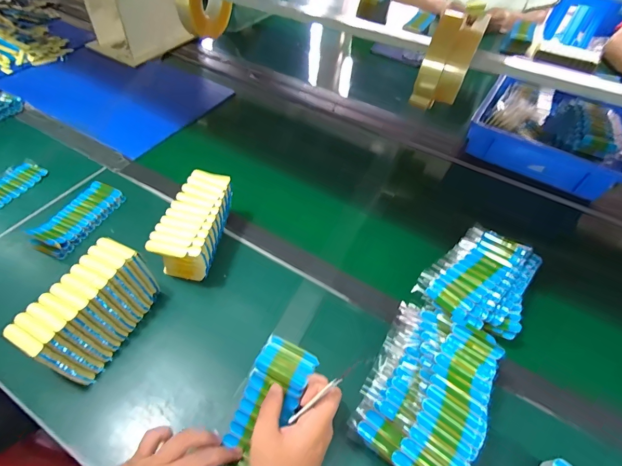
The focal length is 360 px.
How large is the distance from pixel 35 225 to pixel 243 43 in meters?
1.630

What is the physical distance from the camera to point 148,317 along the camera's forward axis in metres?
0.506

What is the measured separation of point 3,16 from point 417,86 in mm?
1169

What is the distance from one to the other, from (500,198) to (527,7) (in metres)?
1.128

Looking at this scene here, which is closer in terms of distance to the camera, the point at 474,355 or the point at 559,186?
the point at 474,355

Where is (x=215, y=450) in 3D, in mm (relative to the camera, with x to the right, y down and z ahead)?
(-104, 235, 385)

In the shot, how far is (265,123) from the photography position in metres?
1.037

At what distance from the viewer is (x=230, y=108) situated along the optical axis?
3.276ft

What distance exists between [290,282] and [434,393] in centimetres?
24.2

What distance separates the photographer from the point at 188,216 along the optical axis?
20.96 inches

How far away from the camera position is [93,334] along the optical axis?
43.1 centimetres

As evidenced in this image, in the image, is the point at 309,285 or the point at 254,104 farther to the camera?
the point at 254,104

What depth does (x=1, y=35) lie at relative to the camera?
3.064ft

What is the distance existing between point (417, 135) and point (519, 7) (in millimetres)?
810

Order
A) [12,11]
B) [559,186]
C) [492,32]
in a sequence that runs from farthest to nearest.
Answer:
[492,32] → [12,11] → [559,186]

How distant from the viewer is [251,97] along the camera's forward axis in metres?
0.997

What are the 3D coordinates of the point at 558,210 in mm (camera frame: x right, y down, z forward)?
(507, -46, 771)

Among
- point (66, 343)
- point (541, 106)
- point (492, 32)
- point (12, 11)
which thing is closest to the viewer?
point (66, 343)

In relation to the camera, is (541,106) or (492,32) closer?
(541,106)

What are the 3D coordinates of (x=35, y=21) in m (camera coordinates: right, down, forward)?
(-0.849, -0.651, 1.062)

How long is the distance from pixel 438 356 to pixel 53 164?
0.758m

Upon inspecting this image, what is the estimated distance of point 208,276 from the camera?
55.4cm

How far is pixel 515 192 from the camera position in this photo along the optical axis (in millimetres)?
801
